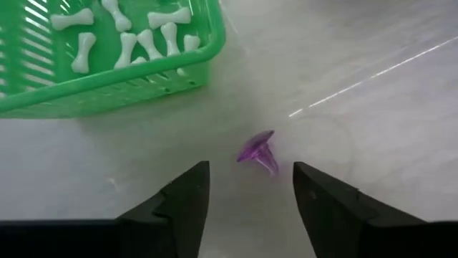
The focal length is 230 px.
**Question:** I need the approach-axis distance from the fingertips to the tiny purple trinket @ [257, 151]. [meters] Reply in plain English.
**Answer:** The tiny purple trinket @ [257, 151] lies ahead of the gripper tips, along the gripper axis, by 0.018 meters.

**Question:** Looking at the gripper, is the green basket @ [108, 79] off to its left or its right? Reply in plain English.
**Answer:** For alignment with the green basket @ [108, 79], the direction of travel is left.

